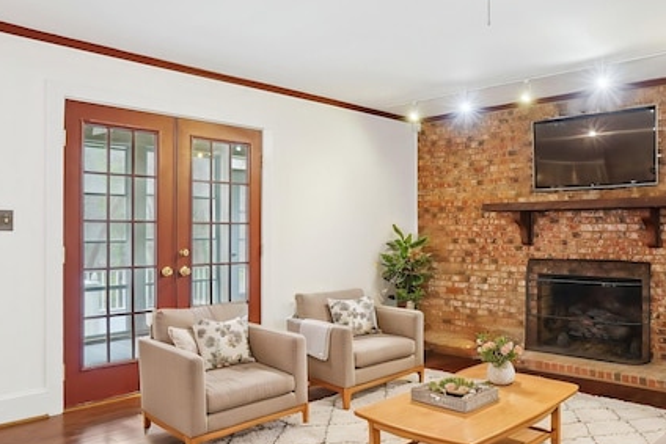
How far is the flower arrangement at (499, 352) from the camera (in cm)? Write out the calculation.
Endpoints: (475, 350), (522, 350)
Physical span ≈ 28.2 cm
Apparent span = 522 - 475 = 47 px
Focal length ≈ 570 px
Depth = focal length × physical span / apparent span = 570 × 28.2 / 47 = 342.0 cm
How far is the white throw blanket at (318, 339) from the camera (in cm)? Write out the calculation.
Endpoints: (317, 320), (317, 359)
Physical span ≈ 30.7 cm
Apparent span = 359 - 320 = 39 px
Depth = focal length × physical span / apparent span = 570 × 30.7 / 39 = 448.7 cm
